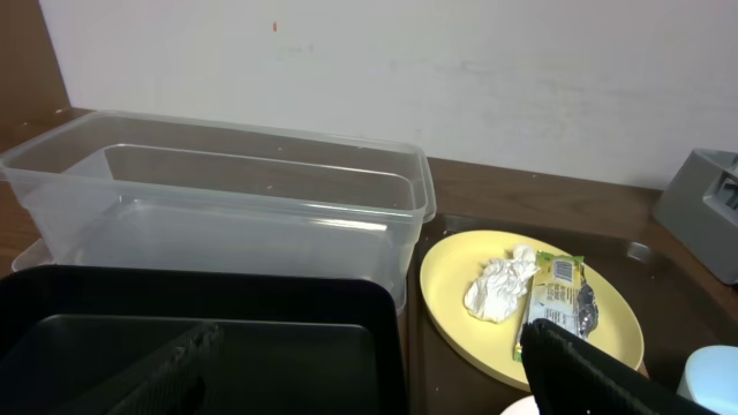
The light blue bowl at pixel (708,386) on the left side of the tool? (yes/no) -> no
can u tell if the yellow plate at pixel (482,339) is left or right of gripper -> right
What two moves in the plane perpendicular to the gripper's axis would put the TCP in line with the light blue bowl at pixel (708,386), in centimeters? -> 21.4 centimeters to the right and 13.3 centimeters down
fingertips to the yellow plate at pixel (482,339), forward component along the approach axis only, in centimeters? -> around 15.5 centimeters
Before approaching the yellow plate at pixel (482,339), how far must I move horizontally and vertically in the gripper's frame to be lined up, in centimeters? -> 9.0 centimeters to the right and 15.7 centimeters down
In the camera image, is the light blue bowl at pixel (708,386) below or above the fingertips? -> below
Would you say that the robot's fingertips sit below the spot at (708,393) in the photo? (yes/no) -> no
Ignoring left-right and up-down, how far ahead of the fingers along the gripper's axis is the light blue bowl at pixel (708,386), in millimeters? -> around 92 millimeters
